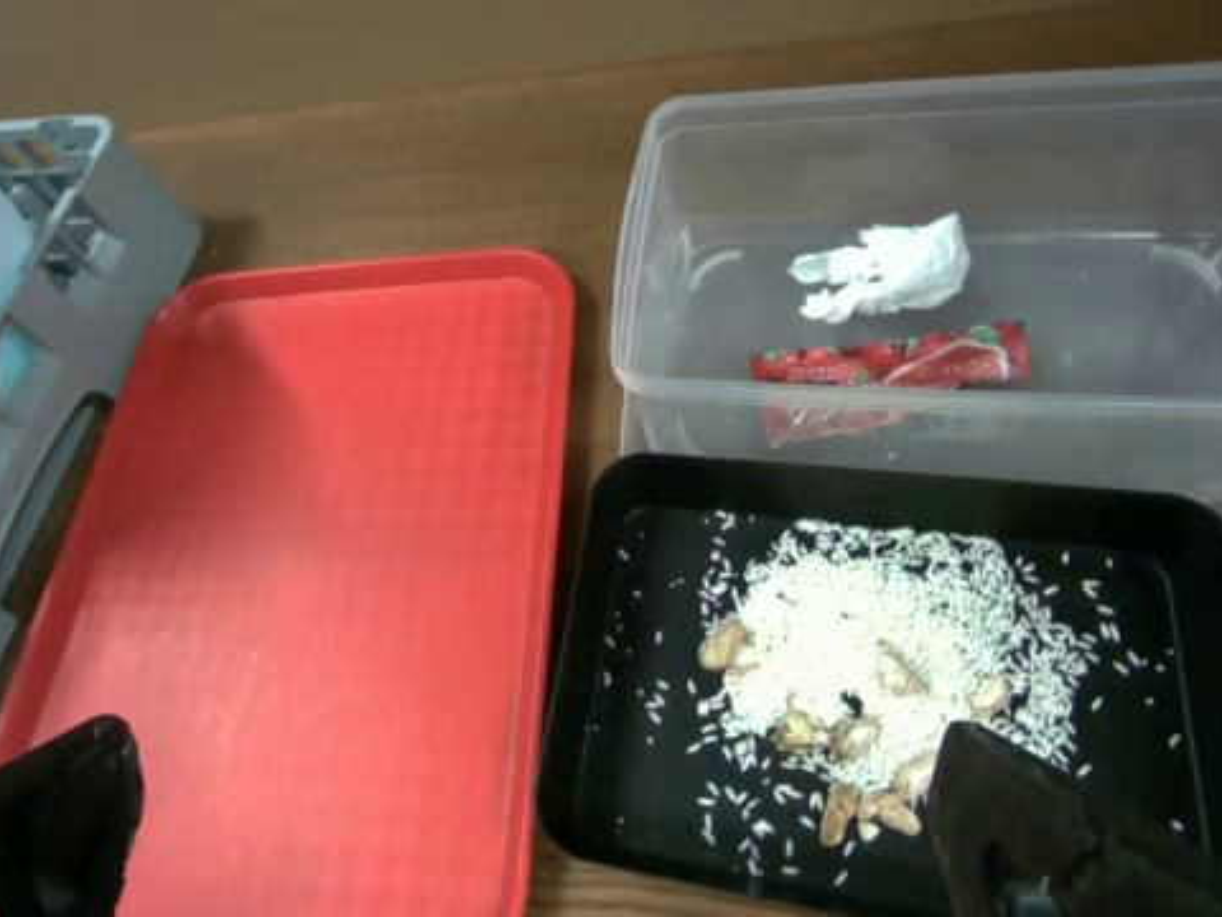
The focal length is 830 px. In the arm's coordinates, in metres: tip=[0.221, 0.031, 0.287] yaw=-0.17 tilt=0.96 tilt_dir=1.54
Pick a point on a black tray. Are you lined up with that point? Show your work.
Black tray: pixel (1144, 543)
Spot straight below the gripper: (665, 882)
Offset right in the picture ≈ 0.220 m
Offset up in the picture ≈ 0.133 m
Picture right, in the arm's axes = (cos(yaw), sin(yaw)) = (cos(-0.17), sin(-0.17)) = (0.986, -0.169)
Picture up, in the arm's axes = (-sin(yaw), cos(yaw)) = (0.169, 0.986)
Move = offset right · picture right + offset up · picture up = 0.220 · (0.986, -0.169) + 0.133 · (0.169, 0.986) = (0.239, 0.094) m
New position = tip + move = (0.221, 0.031) + (0.239, 0.094) = (0.460, 0.125) m
Distance to move = √(0.239² + 0.094²) = 0.257 m
Lined up (within 0.02 m)? 0.257 ≥ 0.02, so no
